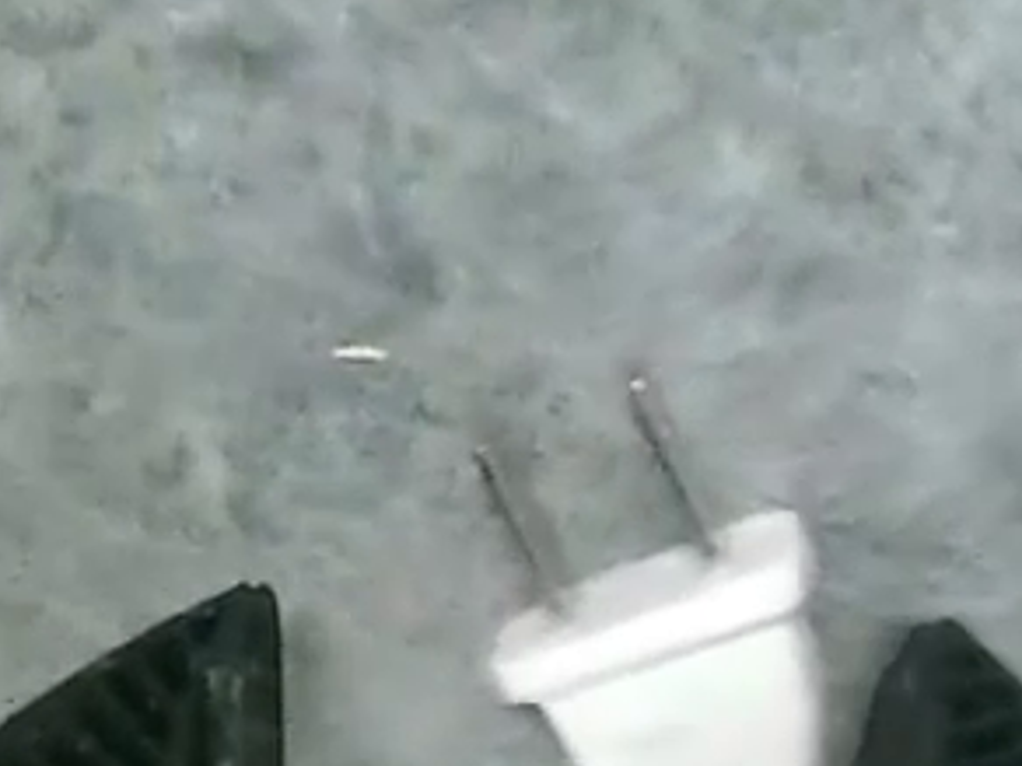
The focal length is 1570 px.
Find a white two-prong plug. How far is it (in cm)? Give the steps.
Position in the image: (673, 669)
Edges: (560, 742), (820, 705)
Span in the image = sqrt((820 - 560)^2 + (742 - 705)^2) = 263 px
Real span ≈ 2.1 cm
Depth = focal length * real span / span in the image = 1570 * 2.1 / 263 = 12.5 cm
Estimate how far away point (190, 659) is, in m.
0.11
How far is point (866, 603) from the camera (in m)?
0.12
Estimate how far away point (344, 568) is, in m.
0.14
